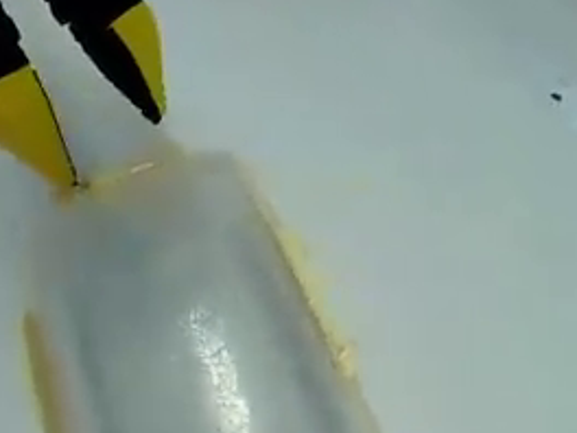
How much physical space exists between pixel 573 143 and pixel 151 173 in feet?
1.088

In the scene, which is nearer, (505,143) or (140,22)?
(140,22)

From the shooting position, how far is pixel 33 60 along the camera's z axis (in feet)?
1.151

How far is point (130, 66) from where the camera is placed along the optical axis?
16.7 centimetres

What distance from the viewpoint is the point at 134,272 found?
24.7 cm

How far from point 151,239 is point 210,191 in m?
0.047

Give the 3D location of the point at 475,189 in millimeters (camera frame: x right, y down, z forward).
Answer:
(126, -21, 293)

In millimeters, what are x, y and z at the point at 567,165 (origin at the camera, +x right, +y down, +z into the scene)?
(221, -47, 316)

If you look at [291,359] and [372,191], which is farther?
[372,191]

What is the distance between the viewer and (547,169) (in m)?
0.311

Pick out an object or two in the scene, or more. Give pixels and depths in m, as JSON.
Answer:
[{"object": "container", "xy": [193, 361], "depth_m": 0.222}]

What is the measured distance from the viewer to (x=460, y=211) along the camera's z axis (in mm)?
283

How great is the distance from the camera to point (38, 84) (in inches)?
5.23

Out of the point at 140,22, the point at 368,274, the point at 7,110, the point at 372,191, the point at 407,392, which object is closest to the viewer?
the point at 7,110

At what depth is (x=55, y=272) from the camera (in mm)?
243

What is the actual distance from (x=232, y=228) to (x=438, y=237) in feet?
0.406

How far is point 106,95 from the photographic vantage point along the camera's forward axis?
32.3cm

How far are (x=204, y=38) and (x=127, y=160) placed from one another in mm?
141
